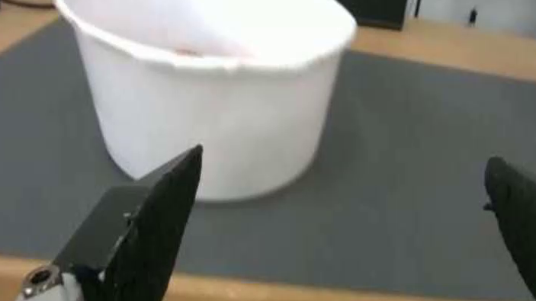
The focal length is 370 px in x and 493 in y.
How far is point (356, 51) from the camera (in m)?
0.583
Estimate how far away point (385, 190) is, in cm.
32.8
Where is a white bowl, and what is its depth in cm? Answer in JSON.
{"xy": [249, 100], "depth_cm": 23.8}
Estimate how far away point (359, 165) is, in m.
0.349
